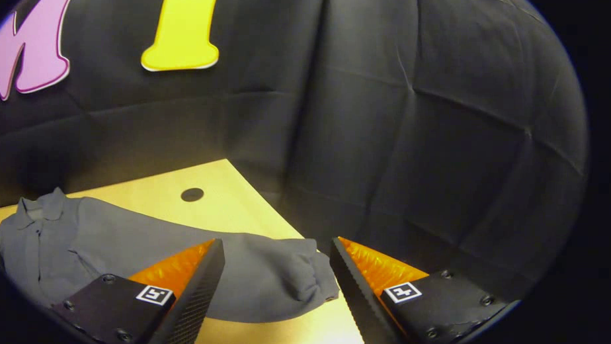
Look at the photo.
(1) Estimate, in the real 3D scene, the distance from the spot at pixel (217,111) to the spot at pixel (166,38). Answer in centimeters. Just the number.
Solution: 24.4
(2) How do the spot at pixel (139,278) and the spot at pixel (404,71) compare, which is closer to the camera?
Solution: spot at pixel (139,278)
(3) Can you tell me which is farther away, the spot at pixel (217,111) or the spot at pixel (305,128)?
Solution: spot at pixel (305,128)
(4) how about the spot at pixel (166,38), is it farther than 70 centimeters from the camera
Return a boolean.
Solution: false
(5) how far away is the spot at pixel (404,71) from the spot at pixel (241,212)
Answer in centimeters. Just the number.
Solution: 51.4
